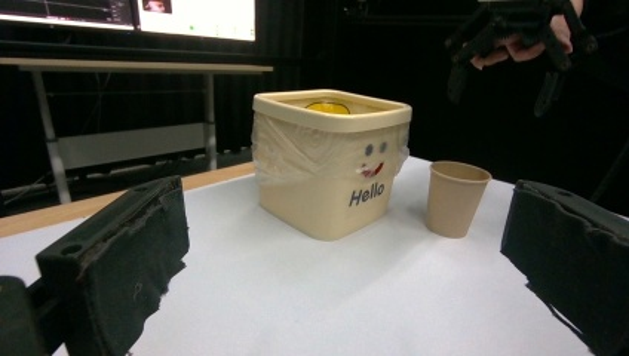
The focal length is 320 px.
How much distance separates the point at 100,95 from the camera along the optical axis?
171.9 cm

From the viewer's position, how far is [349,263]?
1.112 feet

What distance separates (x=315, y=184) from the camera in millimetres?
355

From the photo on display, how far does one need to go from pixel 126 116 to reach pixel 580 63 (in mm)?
2037

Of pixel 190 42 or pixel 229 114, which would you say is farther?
pixel 229 114

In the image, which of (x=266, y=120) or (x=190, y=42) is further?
(x=190, y=42)

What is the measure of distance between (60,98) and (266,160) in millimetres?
1772

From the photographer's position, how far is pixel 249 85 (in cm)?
229.1

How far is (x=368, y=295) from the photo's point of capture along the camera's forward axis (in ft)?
0.96

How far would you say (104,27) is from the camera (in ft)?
3.76

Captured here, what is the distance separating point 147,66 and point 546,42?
47.22 inches

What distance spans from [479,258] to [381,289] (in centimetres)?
14.0

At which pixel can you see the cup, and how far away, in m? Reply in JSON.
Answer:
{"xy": [457, 198], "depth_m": 0.377}

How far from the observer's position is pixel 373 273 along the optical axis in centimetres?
32.6

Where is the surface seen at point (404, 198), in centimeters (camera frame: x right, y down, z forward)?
(14.1, 3.1, 50.9)

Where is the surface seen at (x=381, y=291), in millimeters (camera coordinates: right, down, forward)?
(63, 106, 301)

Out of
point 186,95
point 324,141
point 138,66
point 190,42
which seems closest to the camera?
point 324,141

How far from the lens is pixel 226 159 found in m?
2.32
